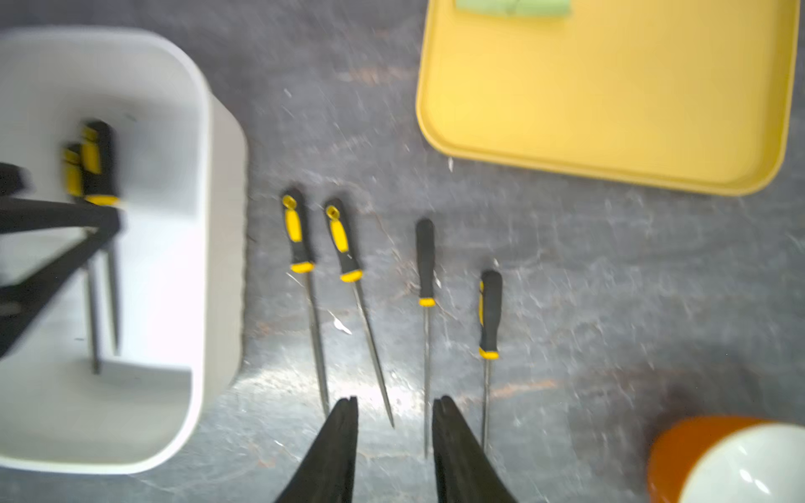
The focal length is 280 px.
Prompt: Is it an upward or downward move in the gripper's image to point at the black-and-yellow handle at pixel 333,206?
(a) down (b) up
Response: (b) up

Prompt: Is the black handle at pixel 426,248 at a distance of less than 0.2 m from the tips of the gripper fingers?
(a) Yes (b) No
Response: (a) Yes

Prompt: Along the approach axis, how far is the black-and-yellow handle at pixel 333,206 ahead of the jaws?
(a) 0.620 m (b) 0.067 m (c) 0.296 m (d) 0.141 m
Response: (d) 0.141 m

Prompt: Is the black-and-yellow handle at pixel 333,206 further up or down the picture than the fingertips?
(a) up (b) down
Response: (a) up

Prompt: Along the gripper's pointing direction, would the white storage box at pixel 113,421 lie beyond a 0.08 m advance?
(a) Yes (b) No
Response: (b) No

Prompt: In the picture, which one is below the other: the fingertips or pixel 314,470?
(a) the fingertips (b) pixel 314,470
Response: (b) pixel 314,470

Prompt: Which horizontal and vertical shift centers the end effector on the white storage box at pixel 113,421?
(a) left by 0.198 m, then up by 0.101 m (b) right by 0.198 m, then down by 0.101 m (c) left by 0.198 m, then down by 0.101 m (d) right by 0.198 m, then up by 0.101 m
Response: (c) left by 0.198 m, then down by 0.101 m

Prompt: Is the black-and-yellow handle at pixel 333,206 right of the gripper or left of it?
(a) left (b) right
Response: (a) left

